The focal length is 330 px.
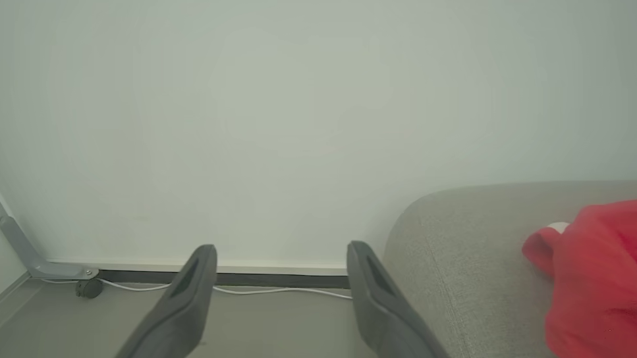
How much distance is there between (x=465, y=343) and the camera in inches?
10.79

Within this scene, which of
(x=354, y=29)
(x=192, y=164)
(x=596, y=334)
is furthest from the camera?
(x=192, y=164)

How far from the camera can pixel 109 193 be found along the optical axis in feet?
2.30

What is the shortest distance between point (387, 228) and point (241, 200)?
31.8 centimetres

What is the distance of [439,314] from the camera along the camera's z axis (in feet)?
1.03

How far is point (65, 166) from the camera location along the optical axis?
26.33 inches

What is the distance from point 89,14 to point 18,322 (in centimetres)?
76.7

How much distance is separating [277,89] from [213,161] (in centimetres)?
20.2

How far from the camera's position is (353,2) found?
0.51 meters

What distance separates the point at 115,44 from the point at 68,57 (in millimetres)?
108

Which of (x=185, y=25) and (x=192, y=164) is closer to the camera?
(x=185, y=25)

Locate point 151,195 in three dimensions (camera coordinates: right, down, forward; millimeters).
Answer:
(-382, 37, 700)

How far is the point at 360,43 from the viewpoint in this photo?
539 millimetres

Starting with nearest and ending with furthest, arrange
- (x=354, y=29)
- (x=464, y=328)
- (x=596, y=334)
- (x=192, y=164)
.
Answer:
(x=596, y=334) < (x=464, y=328) < (x=354, y=29) < (x=192, y=164)

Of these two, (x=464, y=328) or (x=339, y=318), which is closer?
(x=464, y=328)

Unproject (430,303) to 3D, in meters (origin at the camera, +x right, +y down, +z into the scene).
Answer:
(0.110, 0.124, 0.332)

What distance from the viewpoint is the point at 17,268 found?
0.73 metres

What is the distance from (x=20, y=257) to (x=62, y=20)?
24.96 inches

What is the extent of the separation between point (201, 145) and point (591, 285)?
60.1 centimetres

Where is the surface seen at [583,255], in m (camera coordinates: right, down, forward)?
(0.161, 0.047, 0.214)

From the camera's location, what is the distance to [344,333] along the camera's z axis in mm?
663

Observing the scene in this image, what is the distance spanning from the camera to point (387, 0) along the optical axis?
1.671ft
